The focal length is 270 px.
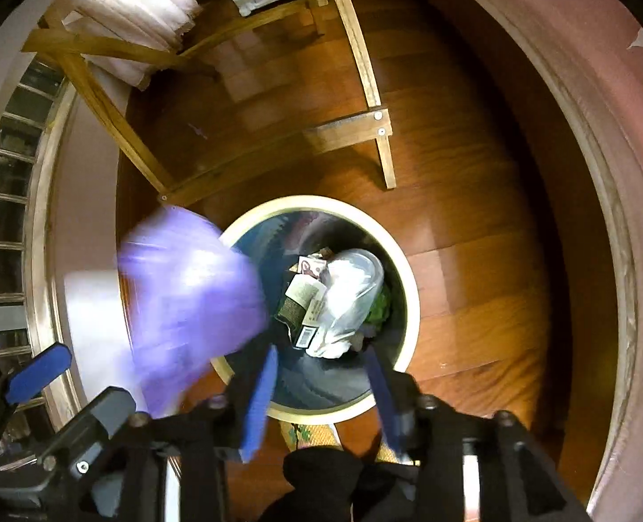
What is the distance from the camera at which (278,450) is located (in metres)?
0.544

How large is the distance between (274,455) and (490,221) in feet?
2.385

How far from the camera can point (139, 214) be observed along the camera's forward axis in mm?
665

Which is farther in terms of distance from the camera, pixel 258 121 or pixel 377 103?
pixel 258 121

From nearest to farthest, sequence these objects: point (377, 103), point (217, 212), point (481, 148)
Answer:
point (377, 103) → point (481, 148) → point (217, 212)

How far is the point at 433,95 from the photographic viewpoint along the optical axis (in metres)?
0.493

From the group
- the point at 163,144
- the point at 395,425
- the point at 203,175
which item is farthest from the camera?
the point at 163,144

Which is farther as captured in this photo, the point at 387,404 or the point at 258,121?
the point at 258,121

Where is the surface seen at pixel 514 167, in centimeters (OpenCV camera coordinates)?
(40.5, -20.5, 44.6)

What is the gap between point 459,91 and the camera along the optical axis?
1.570 feet

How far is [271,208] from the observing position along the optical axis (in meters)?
0.284

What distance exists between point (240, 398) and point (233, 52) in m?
0.940

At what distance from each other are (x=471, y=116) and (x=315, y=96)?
1.192 ft

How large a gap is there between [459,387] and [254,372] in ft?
1.704

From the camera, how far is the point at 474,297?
460 mm

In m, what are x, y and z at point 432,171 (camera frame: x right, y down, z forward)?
(0.218, -0.180, 0.489)

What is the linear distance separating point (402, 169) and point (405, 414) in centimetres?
50.9

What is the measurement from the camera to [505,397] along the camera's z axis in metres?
0.428

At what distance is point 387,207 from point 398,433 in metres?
0.480

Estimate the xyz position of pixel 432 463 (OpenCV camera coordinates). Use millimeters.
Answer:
(27, 48, 47)

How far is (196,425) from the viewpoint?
61 millimetres

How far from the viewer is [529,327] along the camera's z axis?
0.427 meters

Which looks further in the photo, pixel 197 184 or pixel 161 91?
pixel 161 91
